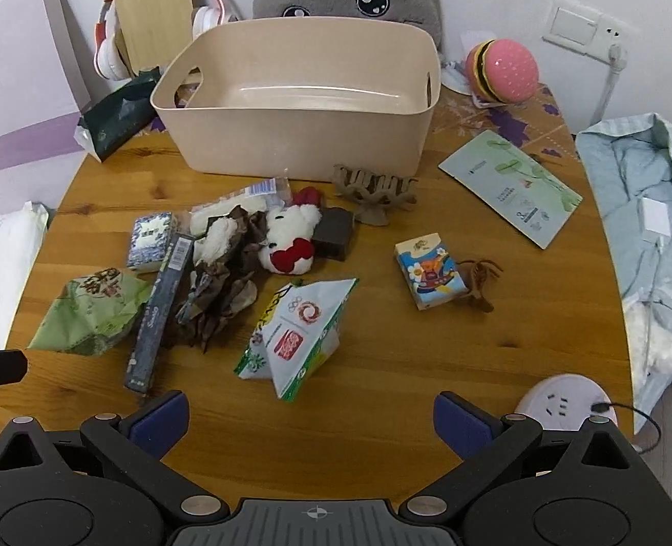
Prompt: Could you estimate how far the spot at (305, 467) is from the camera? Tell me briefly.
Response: Measured from the camera, the spot at (305, 467) is 28.8 cm away.

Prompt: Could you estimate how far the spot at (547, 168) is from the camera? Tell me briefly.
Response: Measured from the camera, the spot at (547, 168) is 42.8 cm away.

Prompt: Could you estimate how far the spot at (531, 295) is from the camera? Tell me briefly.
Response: Measured from the camera, the spot at (531, 295) is 34.8 cm away.

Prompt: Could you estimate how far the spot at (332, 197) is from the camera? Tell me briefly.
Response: Measured from the camera, the spot at (332, 197) is 41.9 cm away.

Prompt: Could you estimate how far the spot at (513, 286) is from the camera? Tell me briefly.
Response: Measured from the camera, the spot at (513, 286) is 35.3 cm away.

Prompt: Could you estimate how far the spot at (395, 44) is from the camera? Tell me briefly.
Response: Measured from the camera, the spot at (395, 44) is 44.7 cm away.

